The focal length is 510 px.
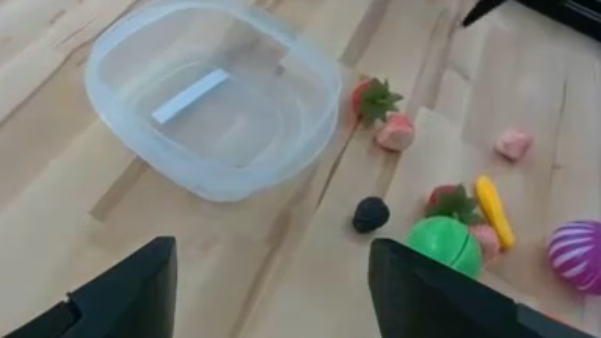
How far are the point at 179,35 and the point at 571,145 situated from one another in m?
0.385

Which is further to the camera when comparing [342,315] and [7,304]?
[342,315]

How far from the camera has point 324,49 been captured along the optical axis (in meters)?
0.493

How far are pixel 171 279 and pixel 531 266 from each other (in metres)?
0.381

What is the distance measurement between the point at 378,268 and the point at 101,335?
0.059m

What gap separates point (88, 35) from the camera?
0.404m

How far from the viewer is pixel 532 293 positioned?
0.398 meters

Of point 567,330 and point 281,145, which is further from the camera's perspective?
point 281,145

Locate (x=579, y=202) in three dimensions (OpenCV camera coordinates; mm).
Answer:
(240, 29, 478)

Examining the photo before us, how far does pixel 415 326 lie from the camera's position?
0.290 feet

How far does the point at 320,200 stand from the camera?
0.383 meters

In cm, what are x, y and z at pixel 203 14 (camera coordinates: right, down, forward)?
(-8.7, -13.6, 44.4)

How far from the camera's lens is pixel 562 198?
473mm

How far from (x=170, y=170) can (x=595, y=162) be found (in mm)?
415

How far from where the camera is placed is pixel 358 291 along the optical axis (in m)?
0.348

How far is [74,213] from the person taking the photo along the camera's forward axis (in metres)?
0.310

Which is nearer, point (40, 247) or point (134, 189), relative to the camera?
point (40, 247)
